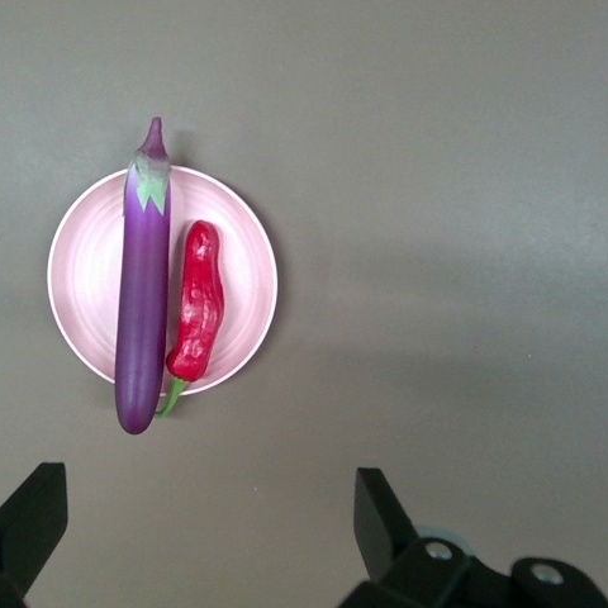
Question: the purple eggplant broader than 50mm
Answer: No.

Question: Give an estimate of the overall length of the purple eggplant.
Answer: 252mm.

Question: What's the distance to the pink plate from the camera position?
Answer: 433mm.

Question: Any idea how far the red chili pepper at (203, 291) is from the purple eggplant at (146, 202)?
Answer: 84mm.

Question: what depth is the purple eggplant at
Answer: 372mm.

